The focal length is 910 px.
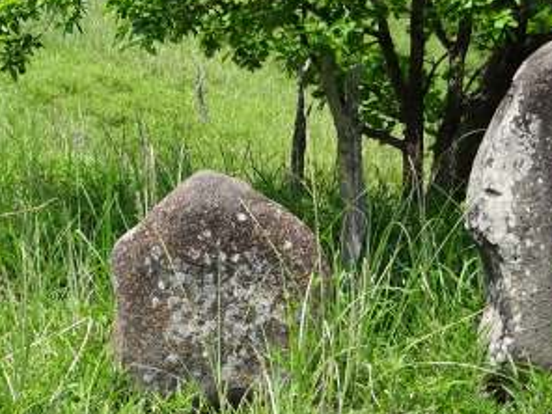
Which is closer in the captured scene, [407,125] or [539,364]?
[539,364]

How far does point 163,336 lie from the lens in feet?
10.8

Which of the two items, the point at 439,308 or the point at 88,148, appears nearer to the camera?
the point at 439,308

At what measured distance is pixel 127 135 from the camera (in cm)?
760

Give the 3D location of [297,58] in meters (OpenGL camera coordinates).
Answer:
(0.09, 0.66, -4.18)

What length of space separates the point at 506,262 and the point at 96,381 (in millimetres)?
1559

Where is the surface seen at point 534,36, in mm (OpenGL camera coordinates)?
(1302, 866, -4929)

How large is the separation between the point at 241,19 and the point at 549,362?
6.46 ft

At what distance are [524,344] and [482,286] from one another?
0.45 meters

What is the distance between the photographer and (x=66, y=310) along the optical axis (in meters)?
3.71

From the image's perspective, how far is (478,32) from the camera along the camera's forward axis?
523 cm

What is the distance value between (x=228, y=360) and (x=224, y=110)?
691cm

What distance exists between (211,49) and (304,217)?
39.7 inches

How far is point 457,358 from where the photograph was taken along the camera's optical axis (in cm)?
356

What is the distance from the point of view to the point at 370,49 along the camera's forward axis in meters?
4.31

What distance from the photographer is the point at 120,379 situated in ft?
10.8

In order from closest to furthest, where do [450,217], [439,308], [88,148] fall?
[439,308], [450,217], [88,148]

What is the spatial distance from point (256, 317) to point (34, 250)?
137 cm

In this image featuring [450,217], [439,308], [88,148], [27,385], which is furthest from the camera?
[88,148]

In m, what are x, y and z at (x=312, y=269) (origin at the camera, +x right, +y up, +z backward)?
(0.13, -0.23, -3.41)

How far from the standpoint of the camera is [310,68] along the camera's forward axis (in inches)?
175

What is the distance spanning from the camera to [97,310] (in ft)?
12.3
